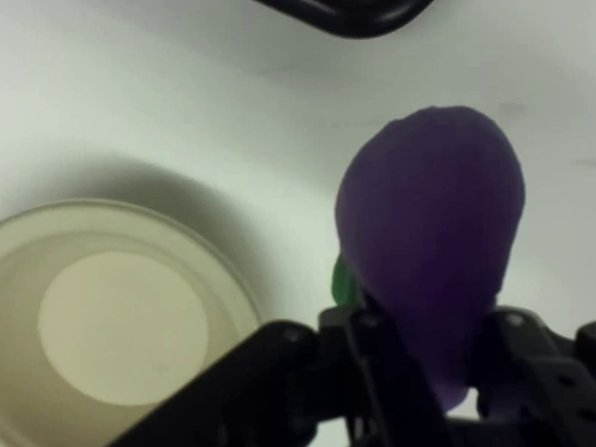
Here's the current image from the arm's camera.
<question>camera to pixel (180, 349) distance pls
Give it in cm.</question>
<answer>about 29.7 cm</answer>
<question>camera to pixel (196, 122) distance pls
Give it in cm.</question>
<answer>about 26.2 cm</answer>
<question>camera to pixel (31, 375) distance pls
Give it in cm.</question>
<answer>about 28.9 cm</answer>
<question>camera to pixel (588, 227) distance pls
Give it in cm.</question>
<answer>about 27.7 cm</answer>
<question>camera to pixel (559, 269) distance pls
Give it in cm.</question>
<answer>about 28.4 cm</answer>
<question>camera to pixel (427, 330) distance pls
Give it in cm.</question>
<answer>about 13.3 cm</answer>
